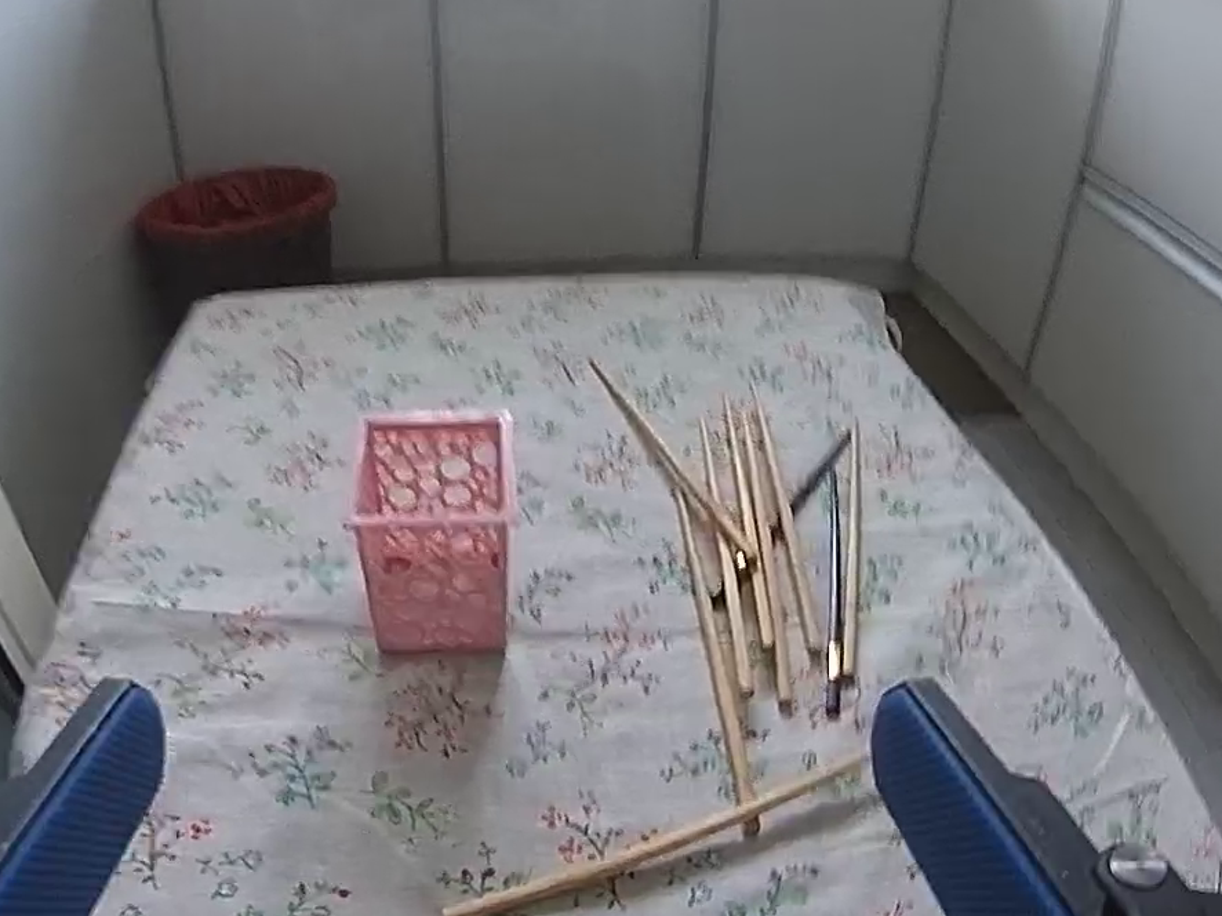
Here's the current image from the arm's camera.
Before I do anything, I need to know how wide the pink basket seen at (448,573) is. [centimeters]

roughly 6.8 centimeters

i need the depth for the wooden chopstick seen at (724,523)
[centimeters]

roughly 47.6 centimeters

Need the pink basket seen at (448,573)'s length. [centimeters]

roughly 11.9 centimeters

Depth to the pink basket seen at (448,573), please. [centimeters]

roughly 38.7 centimeters

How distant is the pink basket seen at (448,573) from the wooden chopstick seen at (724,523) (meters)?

roughly 0.175 meters

